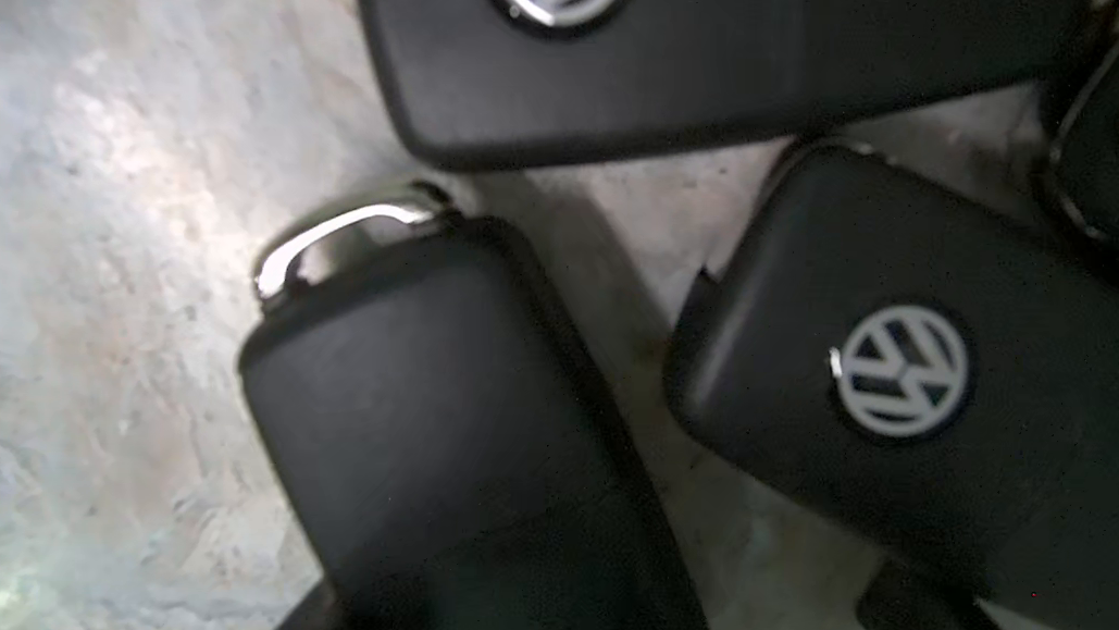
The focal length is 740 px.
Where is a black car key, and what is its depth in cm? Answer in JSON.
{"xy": [480, 525], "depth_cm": 7.7}
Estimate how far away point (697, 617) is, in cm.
8.3
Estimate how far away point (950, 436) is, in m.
0.076
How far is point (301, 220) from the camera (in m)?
0.085
